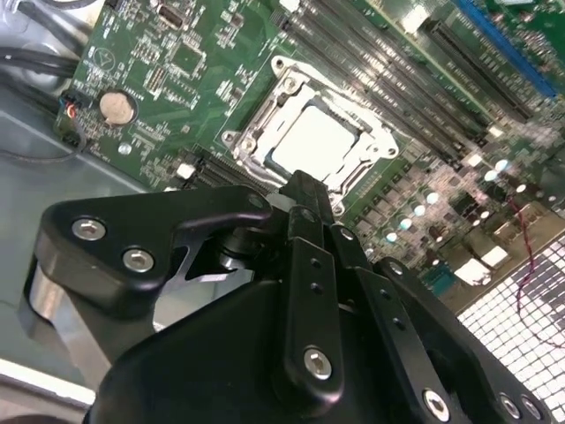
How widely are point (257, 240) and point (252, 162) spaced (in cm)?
13.5

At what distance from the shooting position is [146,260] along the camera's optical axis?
0.072 m

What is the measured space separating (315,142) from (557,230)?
0.575 ft

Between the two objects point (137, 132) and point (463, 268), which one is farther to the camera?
point (463, 268)

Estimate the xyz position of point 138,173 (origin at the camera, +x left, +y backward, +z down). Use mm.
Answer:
(100, -244, -26)

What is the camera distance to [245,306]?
0.077 metres

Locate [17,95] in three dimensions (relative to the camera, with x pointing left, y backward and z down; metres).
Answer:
(0.175, -0.229, -0.076)

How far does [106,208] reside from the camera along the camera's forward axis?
0.079m

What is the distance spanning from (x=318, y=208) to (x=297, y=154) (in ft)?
0.331

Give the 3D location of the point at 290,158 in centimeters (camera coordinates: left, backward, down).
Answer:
(-0.6, -23.2, -3.4)

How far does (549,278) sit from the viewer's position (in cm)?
27.1

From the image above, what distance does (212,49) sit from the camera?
0.206 m

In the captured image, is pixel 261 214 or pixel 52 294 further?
pixel 261 214

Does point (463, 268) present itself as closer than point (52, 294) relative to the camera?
No

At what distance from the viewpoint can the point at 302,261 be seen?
0.297 feet

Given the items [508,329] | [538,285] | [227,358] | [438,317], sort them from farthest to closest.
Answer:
[508,329]
[538,285]
[438,317]
[227,358]

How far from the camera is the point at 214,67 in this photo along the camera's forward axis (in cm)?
21.1

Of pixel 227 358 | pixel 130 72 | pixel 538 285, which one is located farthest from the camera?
pixel 538 285

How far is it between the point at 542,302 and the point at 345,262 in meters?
0.284

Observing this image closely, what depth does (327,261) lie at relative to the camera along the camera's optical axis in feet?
0.314

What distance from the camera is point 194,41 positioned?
8.02 inches

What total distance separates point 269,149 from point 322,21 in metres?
0.081

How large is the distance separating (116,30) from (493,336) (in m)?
0.396
